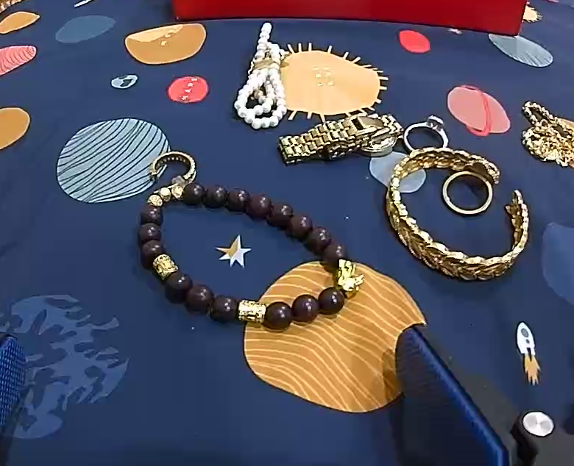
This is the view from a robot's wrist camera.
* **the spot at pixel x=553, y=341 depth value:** 12.9 centimetres
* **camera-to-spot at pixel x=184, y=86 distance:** 20.7 centimetres
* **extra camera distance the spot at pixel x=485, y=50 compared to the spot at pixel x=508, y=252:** 10.1 centimetres
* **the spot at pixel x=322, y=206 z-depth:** 16.2 centimetres
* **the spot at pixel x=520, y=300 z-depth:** 14.0 centimetres
